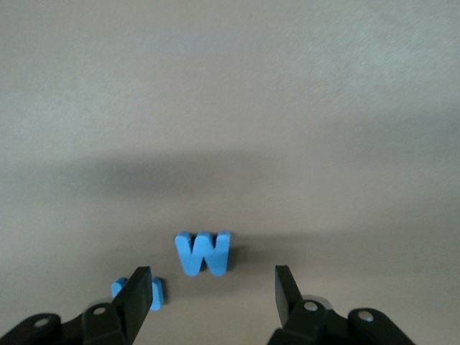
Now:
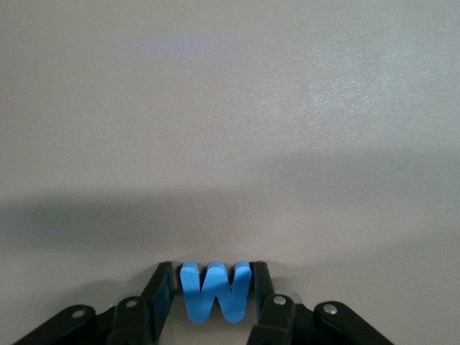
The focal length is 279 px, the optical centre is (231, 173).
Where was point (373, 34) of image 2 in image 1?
[345, 43]
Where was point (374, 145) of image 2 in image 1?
[342, 142]
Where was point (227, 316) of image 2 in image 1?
[213, 271]
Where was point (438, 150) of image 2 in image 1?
[400, 147]
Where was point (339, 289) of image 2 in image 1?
[307, 258]
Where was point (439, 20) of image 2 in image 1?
[408, 29]
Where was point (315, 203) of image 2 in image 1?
[288, 190]
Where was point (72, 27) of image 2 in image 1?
[91, 43]
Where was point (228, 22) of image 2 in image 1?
[217, 36]
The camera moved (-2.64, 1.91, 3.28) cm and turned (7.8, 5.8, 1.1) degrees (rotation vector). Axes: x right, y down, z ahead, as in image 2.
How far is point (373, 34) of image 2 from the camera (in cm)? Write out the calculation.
Same point in image 1: (345, 43)
Lens distortion: small
Without the rotation = (345, 43) rotated by (-7.8, -5.8, -1.1) degrees = (306, 89)
Parallax in x = 306 − 373 = -67 px
Pixels from centre = 306 − 231 = 75 px
Depth = (focal length × move right − pixels from centre × move ahead) ÷ parallax = (279 × (-2.64) − 75 × 3.28) ÷ (-67) = (-736.56 − 246) ÷ (-67) = -982.56 ÷ (-67) = 14.7 cm
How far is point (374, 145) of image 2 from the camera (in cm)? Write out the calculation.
Same point in image 1: (342, 142)
Lens distortion: small
Without the rotation = (342, 142) rotated by (-7.8, -5.8, -1.1) degrees = (310, 179)
Parallax in x = 310 − 374 = -64 px
Pixels from centre = 310 − 231 = 79 px
Depth = (focal length × move right − pixels from centre × move ahead) ÷ parallax = (279 × (-2.64) − 79 × 3.28) ÷ (-64) = (-736.56 − 259.12) ÷ (-64) = -995.68 ÷ (-64) = 15.6 cm
